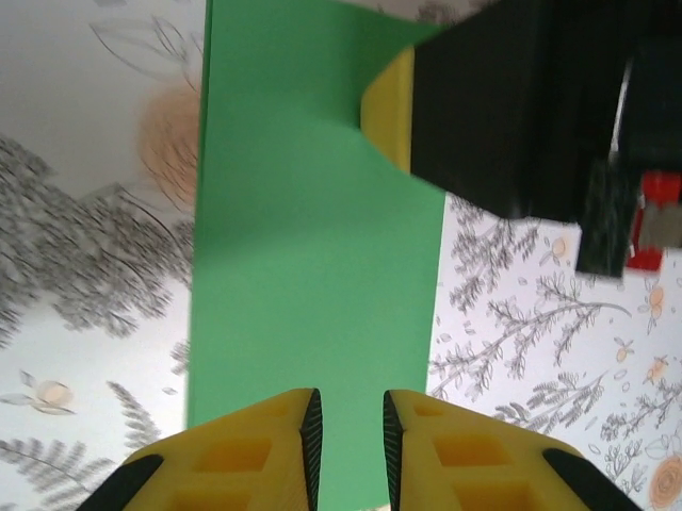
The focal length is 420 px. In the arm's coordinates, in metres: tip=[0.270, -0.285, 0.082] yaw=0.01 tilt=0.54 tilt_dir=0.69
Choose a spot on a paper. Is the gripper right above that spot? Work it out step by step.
Paper: pixel (309, 245)
Spot straight below the gripper: (274, 330)
Gap right in the picture ≈ 0.014 m
Gap up in the picture ≈ 0.031 m
Picture right, in the arm's axes = (cos(yaw), sin(yaw)) = (cos(0.01), sin(0.01)) = (1.000, 0.010)
Picture up, in the arm's axes = (-sin(yaw), cos(yaw)) = (-0.010, 1.000)
Move = gap right · picture right + gap up · picture up = 0.014 · (1.000, 0.010) + 0.031 · (-0.010, 1.000) = (0.014, 0.031) m
Goal = tip + move = (0.270, -0.285) + (0.014, 0.031) = (0.284, -0.254) m
Length of the move = √(0.014² + 0.031²) = 0.034 m
Lined up (within 0.02 m)? 0.034 ≥ 0.02, so no
